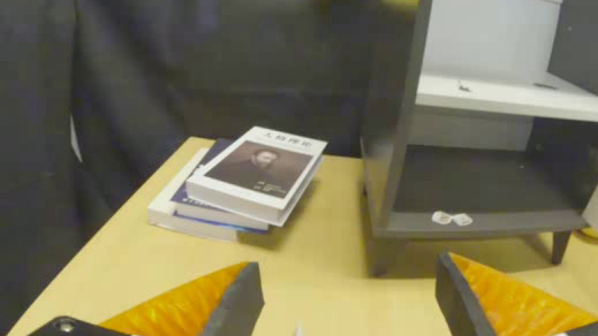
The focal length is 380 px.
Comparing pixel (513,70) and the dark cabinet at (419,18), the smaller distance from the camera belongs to the dark cabinet at (419,18).
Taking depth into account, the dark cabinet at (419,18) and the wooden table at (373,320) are 465 mm apart.
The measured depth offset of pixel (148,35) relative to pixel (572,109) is 423 mm.
